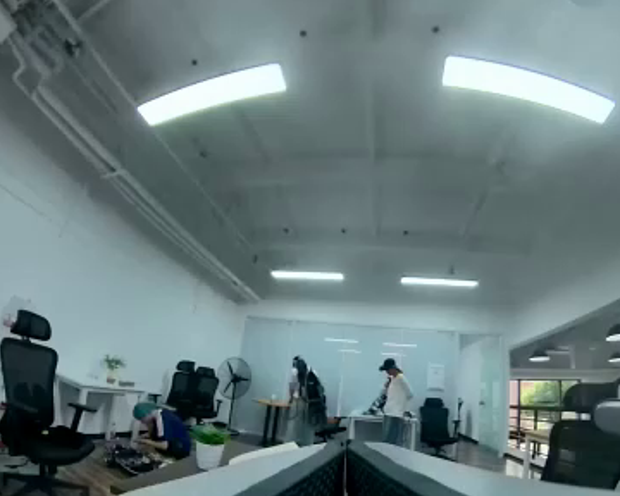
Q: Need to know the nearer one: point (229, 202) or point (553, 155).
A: point (553, 155)
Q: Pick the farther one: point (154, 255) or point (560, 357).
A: point (560, 357)
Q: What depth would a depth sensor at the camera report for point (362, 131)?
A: 9.7 feet
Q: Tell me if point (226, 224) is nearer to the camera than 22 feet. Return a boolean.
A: true
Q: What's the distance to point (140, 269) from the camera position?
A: 10.4 feet
